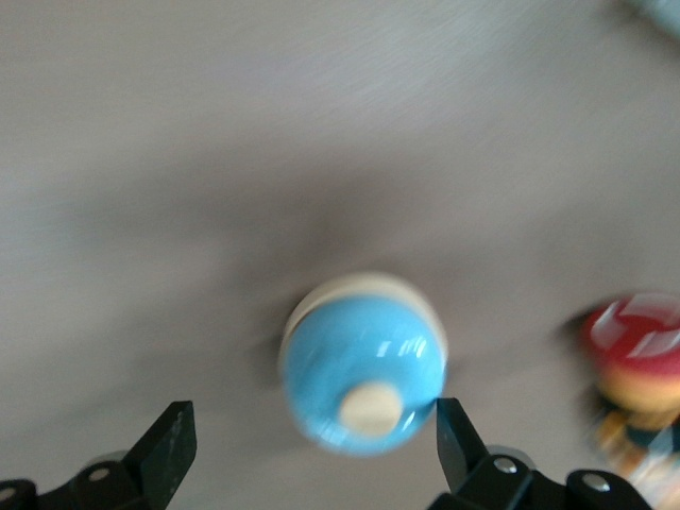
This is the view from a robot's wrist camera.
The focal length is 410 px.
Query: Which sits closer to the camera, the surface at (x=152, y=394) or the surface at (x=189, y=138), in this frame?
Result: The surface at (x=189, y=138) is closer to the camera.
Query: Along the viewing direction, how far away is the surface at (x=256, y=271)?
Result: It's about 15.8 cm away.
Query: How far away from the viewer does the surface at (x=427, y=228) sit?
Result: Approximately 15.5 cm.
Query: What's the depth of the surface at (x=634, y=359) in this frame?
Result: 14.4 cm from the camera.
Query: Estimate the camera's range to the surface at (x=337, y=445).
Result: 14.2 cm, roughly.
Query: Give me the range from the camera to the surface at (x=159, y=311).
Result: It's about 16.2 cm away.
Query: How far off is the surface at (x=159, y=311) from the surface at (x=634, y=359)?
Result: I'd say 17.7 cm.
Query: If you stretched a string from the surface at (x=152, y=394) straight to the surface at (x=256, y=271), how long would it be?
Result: Around 7.3 cm.
